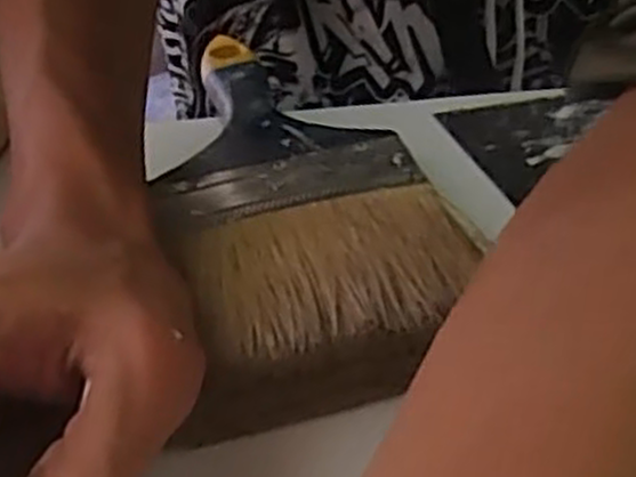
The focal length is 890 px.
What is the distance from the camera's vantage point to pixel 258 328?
23.4 cm

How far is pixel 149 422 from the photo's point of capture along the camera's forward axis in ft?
0.628

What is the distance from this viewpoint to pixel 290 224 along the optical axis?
11.09 inches

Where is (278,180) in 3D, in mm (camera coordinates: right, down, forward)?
(-14, -20, 310)

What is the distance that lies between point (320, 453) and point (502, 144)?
0.535ft

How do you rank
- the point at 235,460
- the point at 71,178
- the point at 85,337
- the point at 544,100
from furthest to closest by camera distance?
1. the point at 544,100
2. the point at 71,178
3. the point at 235,460
4. the point at 85,337

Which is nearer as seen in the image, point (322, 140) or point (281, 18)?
point (322, 140)

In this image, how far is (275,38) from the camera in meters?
0.549

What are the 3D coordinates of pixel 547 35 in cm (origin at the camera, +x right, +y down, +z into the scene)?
(14.0, -12.4, 54.4)

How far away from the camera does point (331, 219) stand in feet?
0.925

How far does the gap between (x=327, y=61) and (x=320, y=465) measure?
14.77 inches

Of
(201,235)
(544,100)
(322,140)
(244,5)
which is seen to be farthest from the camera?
(244,5)

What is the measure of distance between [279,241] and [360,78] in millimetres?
316

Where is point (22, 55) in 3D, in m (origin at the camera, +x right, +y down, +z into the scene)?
(-0.096, -0.060, 0.293)

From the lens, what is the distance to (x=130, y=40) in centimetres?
31.9

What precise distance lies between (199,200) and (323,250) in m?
0.065

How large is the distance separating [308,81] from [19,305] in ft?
1.262

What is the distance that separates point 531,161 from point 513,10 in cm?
22.3

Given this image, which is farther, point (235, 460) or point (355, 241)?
point (355, 241)

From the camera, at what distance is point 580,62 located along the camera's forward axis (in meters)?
0.231

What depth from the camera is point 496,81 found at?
532 millimetres

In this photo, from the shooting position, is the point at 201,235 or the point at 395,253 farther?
the point at 201,235

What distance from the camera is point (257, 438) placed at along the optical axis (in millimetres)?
238
